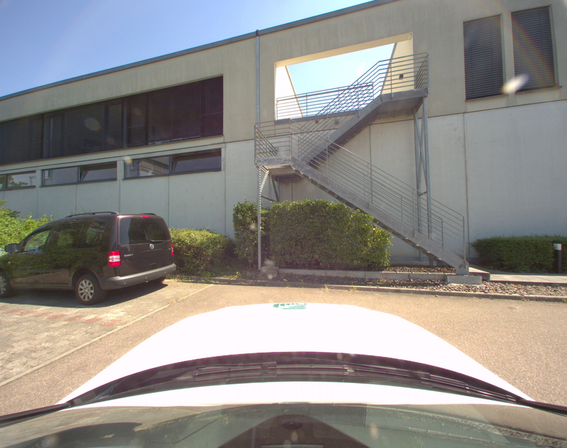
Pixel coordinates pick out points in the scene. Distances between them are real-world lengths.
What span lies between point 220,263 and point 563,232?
33.7 ft

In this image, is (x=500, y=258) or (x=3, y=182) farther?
(x=3, y=182)

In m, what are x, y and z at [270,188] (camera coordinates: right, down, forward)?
(-0.57, -1.16, 7.22)

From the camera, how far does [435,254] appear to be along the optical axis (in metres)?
5.04

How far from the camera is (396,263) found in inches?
254

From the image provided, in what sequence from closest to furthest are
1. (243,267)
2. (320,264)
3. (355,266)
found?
(320,264)
(355,266)
(243,267)

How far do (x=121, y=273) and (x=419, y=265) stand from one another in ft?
24.1

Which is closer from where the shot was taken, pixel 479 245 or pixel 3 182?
pixel 479 245

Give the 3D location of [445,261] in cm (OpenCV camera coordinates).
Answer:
(373, 90, 499)

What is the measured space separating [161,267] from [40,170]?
13.2 m

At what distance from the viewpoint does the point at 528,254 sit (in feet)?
17.8

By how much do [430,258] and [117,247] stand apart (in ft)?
25.6

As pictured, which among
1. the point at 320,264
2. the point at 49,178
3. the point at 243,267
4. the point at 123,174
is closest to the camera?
the point at 320,264

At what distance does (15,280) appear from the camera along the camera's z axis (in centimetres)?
493

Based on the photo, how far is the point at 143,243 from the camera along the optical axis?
4661 millimetres

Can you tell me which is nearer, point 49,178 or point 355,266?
point 355,266

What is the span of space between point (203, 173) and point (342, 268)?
6989 mm

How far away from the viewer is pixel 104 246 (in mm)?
4289

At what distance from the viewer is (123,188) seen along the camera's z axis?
10289 millimetres

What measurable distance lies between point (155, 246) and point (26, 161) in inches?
592

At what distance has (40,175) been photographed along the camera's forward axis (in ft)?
38.6

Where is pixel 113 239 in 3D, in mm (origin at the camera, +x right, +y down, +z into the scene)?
(-3547, 337, 4326)

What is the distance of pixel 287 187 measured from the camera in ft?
27.3
